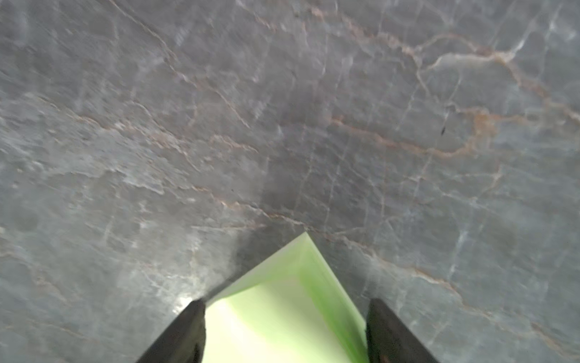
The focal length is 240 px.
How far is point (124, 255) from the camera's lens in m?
0.12

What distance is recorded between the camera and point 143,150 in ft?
0.37

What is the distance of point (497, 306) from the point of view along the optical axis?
0.394ft

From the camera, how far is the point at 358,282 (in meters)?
0.12

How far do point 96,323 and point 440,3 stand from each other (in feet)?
0.72

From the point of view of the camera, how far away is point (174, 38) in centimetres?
10.8

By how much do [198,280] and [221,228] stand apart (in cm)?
2.7

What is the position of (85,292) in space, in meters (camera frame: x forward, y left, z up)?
(0.120, 0.105, -0.053)

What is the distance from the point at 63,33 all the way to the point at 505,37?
0.20m

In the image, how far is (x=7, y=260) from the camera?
4.65 inches

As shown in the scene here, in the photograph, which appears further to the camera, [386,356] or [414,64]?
[414,64]

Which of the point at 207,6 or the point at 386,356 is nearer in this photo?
the point at 386,356

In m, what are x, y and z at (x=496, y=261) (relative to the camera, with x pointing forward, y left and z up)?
(0.118, -0.096, -0.035)

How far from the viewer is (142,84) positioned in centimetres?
11.0

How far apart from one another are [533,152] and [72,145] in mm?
216

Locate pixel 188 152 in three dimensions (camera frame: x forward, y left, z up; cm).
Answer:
(11.3, 4.8, 1.3)

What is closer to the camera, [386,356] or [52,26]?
[386,356]

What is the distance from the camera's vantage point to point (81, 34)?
107 mm

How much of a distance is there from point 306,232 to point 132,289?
0.303ft

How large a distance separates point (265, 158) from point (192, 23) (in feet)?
0.22

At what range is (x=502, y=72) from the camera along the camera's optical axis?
0.11 m
